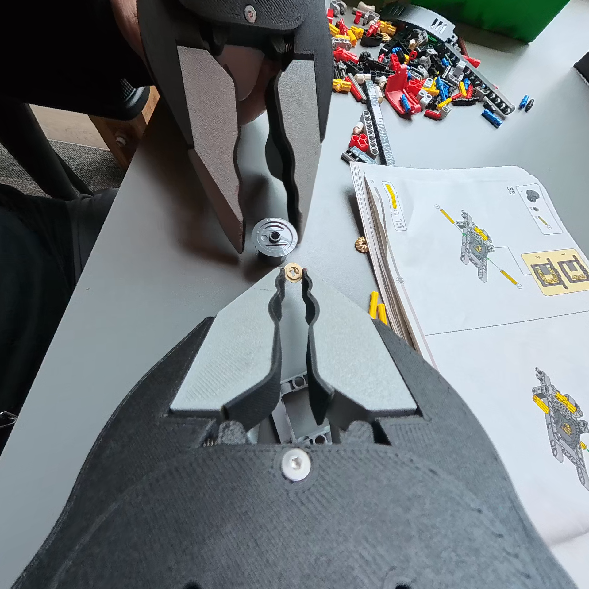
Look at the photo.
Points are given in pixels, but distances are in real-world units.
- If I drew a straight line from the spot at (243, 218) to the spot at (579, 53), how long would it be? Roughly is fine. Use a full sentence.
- Taking depth into account, the spot at (243, 218) and the spot at (579, 53) are 57 cm apart.
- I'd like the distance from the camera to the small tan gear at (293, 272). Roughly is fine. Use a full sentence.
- The depth at the small tan gear at (293, 272) is 16 cm.
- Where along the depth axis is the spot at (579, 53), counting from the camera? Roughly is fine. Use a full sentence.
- In this image, the depth of the spot at (579, 53) is roughly 35 cm.
